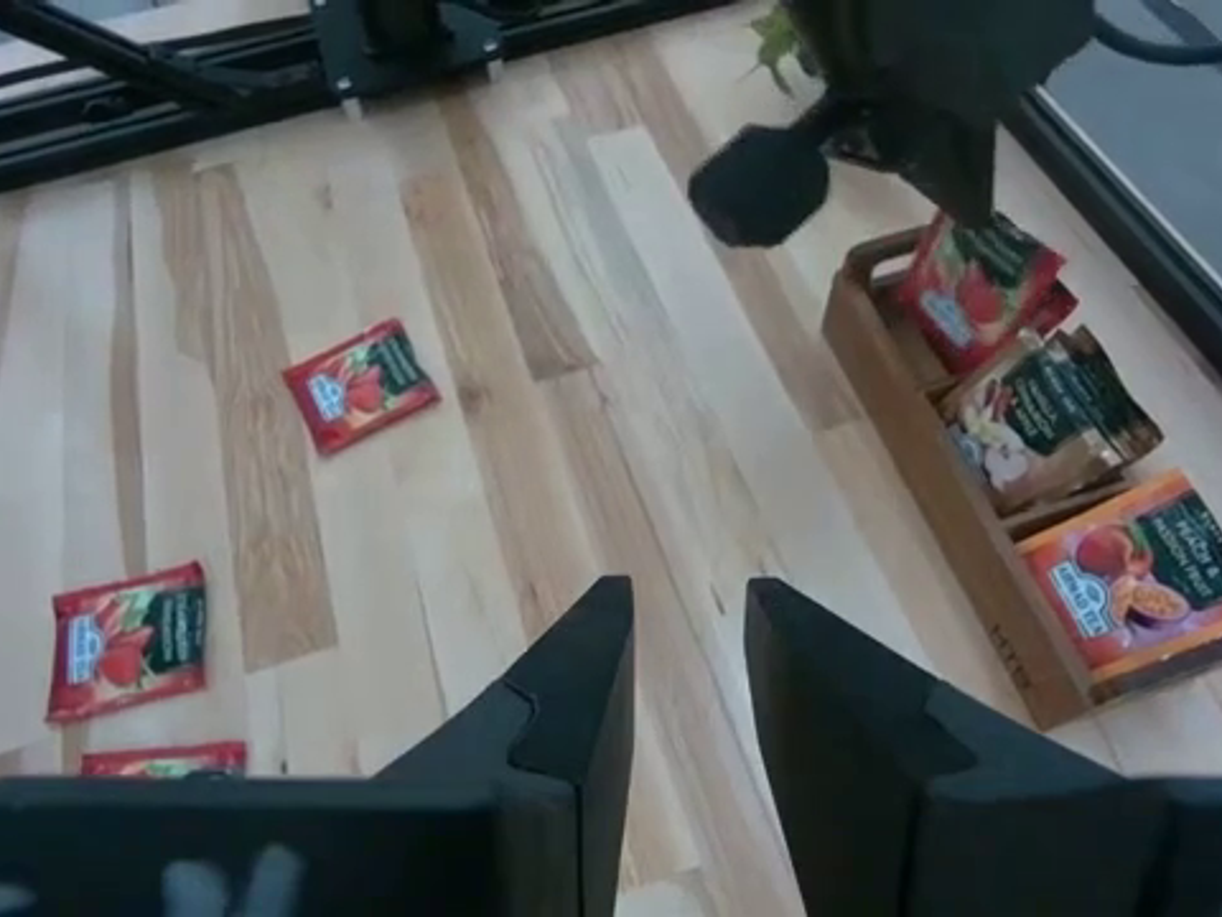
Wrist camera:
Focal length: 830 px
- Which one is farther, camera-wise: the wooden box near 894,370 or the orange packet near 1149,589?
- The wooden box
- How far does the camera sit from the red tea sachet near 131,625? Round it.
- 40 centimeters
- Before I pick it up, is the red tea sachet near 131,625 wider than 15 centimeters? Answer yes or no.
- No
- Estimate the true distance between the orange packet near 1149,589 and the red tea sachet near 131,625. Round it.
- 46 centimeters
